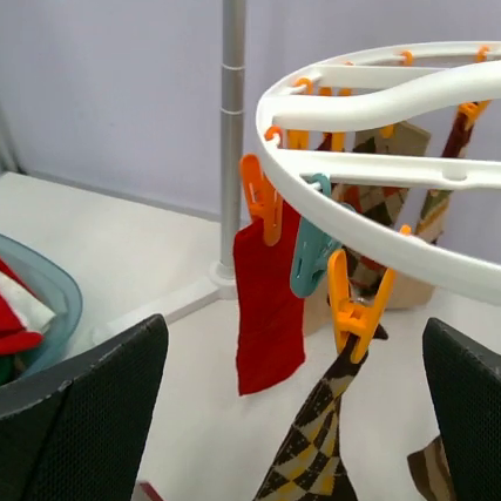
### Q: lateral offset of the red sock at [271, 340] from the end effector's fingertips. [mm]
Left 23 mm

### fingertips to the orange clip at [358, 319] under 28 mm? Answer yes or no.
No

### Tell me the sideways distance I'd have to cover to line up with the argyle sock at [305, 492]. [mm]
Right 6 mm

